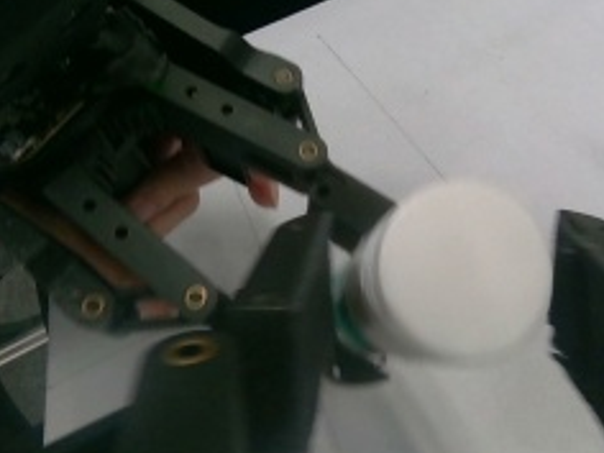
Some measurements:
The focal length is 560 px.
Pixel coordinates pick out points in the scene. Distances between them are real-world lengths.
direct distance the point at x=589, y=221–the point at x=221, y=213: 228 millimeters.
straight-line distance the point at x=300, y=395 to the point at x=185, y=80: 103 millimeters.
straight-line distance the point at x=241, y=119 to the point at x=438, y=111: 177 millimeters.
